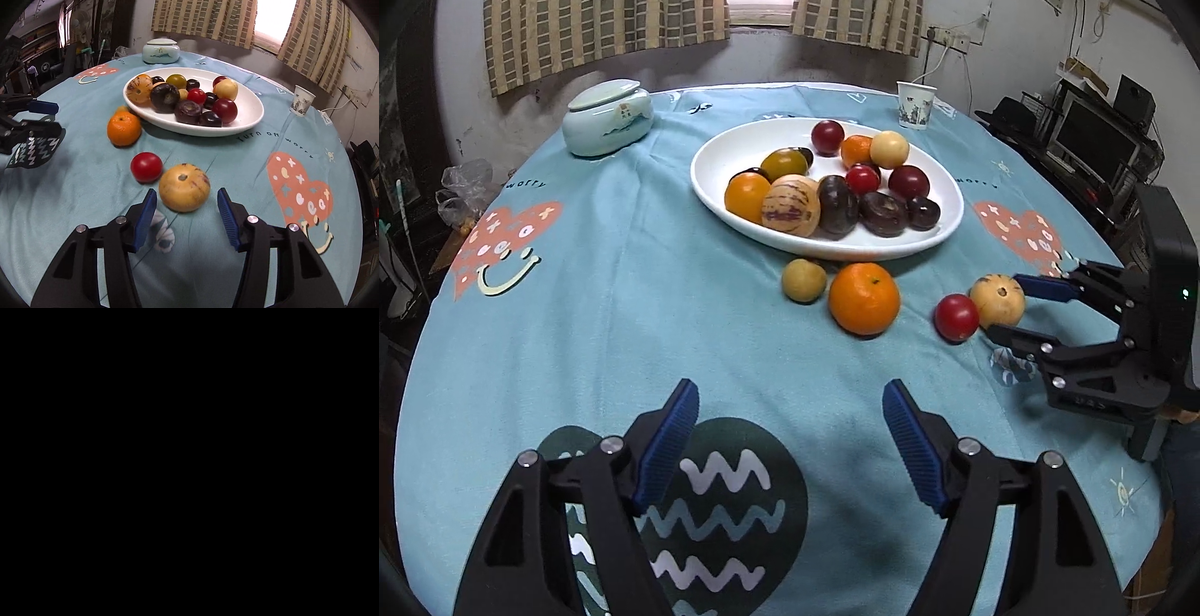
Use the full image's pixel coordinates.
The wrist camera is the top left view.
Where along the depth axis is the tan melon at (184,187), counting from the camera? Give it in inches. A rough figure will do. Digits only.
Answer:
5
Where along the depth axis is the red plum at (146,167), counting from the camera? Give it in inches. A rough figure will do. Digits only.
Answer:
5
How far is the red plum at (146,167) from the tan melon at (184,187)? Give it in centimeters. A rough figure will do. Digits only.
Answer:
4
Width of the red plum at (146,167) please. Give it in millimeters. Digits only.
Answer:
32
